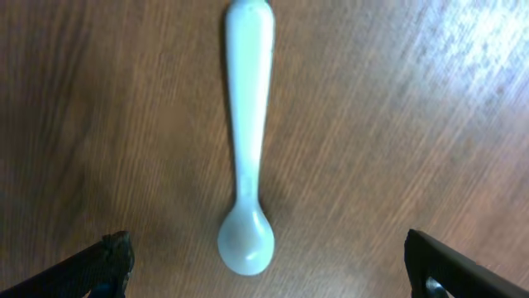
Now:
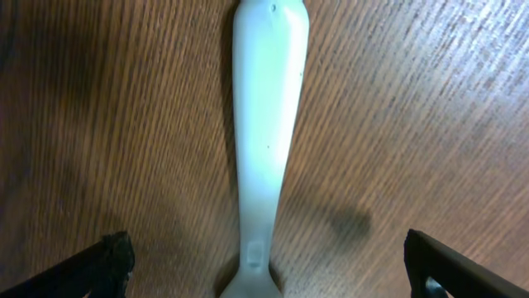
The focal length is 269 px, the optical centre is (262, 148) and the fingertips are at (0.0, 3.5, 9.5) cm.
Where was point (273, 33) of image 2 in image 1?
[250, 28]
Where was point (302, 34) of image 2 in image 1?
[269, 25]
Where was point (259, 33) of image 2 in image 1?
[241, 26]
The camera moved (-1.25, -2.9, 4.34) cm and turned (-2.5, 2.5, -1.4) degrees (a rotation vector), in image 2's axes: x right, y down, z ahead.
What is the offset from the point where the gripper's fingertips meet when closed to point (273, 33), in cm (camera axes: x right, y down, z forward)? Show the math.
In image 1: (250, 28)
Lens distortion: small
With the camera's turn undone = (250, 28) rotated by (2.5, -2.5, 1.4) degrees = (241, 13)
Disparity in x = 241 - 273 = -32 px
Pixels from centre = 241 - 262 = -21 px
Depth = (focal length × move right - pixels from centre × move ahead) / disparity = (269 × (-1.25) - (-21) × 4.34) / (-32) = (-336.25 - (-91.14)) / (-32) = -245.11 / (-32) = 7.7 cm
Right of the camera = (x - centre x) × depth / focal length = (273 - 262) × 7.7 / 269 = 0.3 cm
Down from the camera = (y - centre y) × depth / focal length = (33 - 148) × 7.7 / 269 = -3.3 cm
Offset = (right, down, depth) - fingertips = (0.3, -3.3, 7.7) - (0.0, 3.5, 9.5) = (0.3, -6.8, -1.8) cm
If I closed now, would that point be between the fingertips? no
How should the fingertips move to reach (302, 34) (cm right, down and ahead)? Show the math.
In image 1: (269, 25)
Lens distortion: small
With the camera's turn undone = (269, 25) rotated by (2.5, -2.5, 1.4) degrees = (260, 11)
Disparity in x = 260 - 302 = -42 px
Pixels from centre = 260 - 262 = -2 px
Depth = (focal length × move right - pixels from centre × move ahead) / disparity = (269 × (-1.25) - (-2) × 4.34) / (-42) = (-336.25 - (-8.68)) / (-42) = -327.57 / (-42) = 7.8 cm
Right of the camera = (x - centre x) × depth / focal length = (302 - 262) × 7.8 / 269 = 1.2 cm
Down from the camera = (y - centre y) × depth / focal length = (34 - 148) × 7.8 / 269 = -3.3 cm
Offset = (right, down, depth) - fingertips = (1.2, -3.3, 7.8) - (0.0, 3.5, 9.5) = (1.2, -6.8, -1.7) cm
If I closed now, would that point be between the fingertips? no
